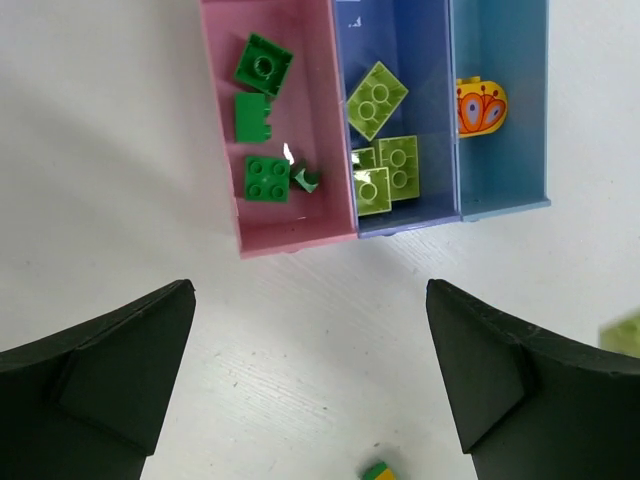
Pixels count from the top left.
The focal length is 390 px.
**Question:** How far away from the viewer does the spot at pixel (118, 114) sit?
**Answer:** 26.7 centimetres

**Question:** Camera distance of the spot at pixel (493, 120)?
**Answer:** 30.0 centimetres

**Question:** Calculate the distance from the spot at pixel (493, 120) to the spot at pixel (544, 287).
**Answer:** 18.9 centimetres

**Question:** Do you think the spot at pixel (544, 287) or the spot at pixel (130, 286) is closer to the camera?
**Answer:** The spot at pixel (130, 286)

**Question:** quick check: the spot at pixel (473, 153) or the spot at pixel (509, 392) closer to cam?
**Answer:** The spot at pixel (509, 392)

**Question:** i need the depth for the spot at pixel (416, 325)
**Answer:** 36.0 centimetres

